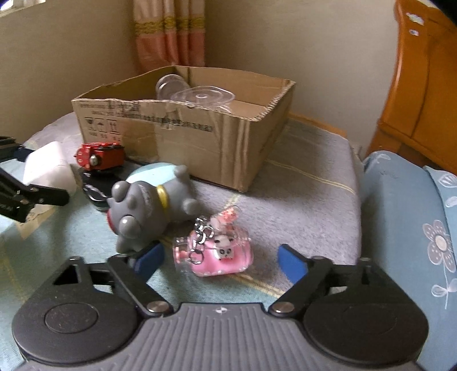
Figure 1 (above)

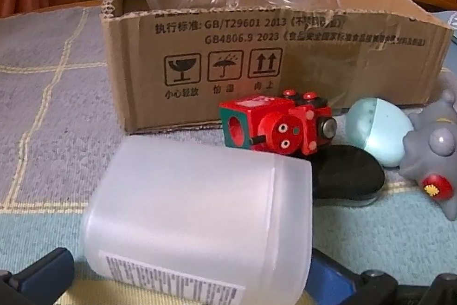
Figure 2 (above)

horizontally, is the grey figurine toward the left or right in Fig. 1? left
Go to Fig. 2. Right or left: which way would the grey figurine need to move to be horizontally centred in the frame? left
